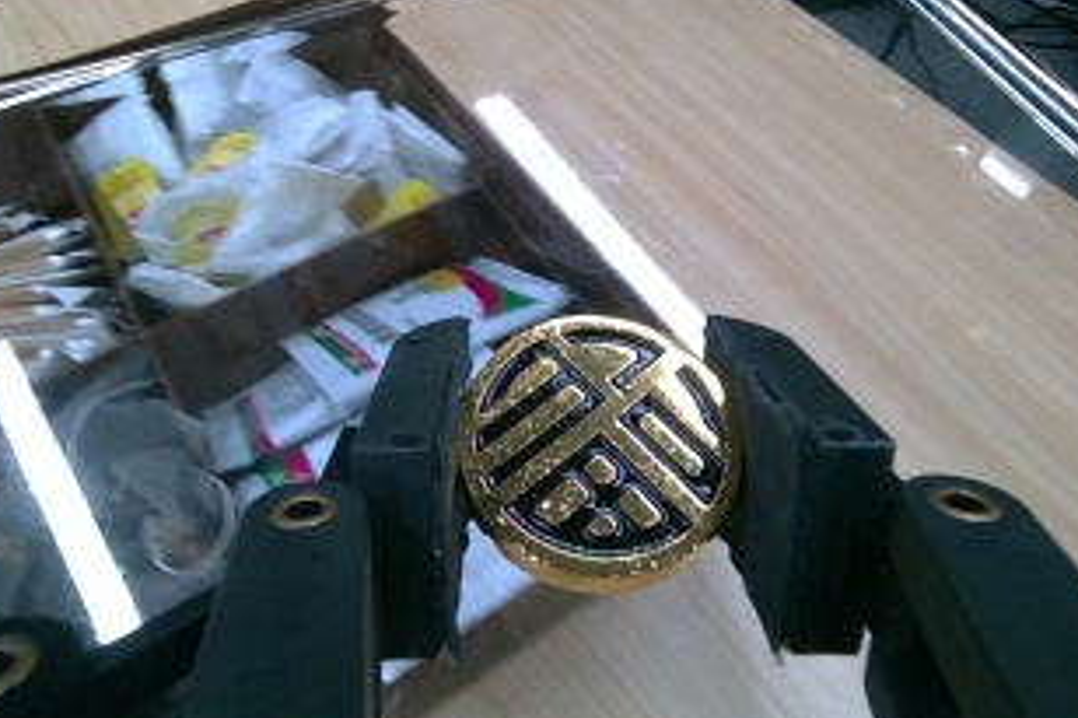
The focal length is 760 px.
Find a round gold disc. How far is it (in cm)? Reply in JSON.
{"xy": [596, 418], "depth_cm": 9.0}
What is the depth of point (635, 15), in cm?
41.3
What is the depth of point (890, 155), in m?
0.357
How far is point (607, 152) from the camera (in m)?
0.351
